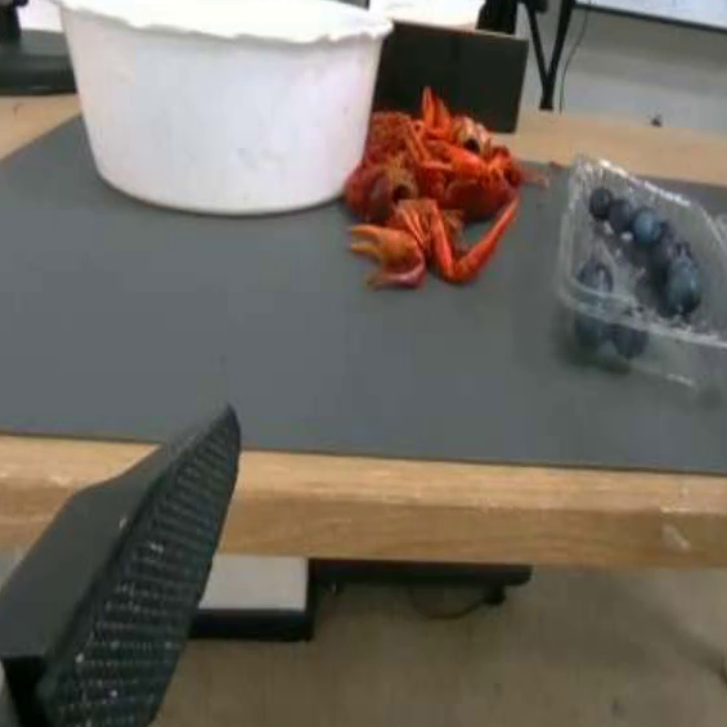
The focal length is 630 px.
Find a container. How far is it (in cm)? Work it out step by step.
Pixel: (223, 90)
Opposite edges: (76, 76), (367, 120)
Apparent size = √((367 - 76)² + (120 - 76)²) = 294 px
True size ≈ 18.7 cm
Depth = focal length · true size / apparent size = 630 · 18.7 / 294 = 40.1 cm
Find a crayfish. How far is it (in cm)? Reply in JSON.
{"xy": [432, 174], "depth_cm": 43.2}
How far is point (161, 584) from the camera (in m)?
0.09
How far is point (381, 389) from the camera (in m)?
0.28
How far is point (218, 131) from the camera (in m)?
0.39
